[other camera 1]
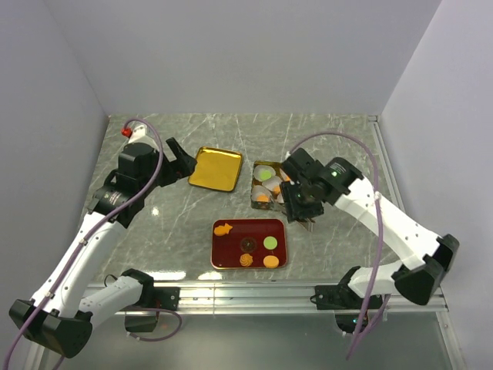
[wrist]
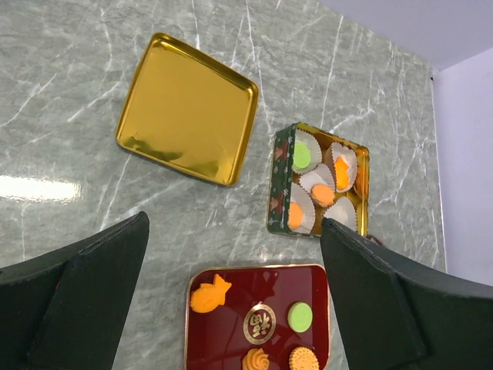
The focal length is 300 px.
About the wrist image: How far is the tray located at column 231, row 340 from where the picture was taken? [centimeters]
41.4 centimeters
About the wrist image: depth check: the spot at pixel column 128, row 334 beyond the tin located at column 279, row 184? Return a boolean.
false
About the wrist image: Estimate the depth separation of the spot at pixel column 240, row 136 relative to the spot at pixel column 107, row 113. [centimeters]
9.0 centimeters
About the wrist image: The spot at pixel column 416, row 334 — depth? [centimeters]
6.6 centimeters
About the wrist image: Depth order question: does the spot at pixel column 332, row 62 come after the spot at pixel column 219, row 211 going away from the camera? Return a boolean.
true
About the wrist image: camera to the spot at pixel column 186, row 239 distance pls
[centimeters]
40.4 centimeters
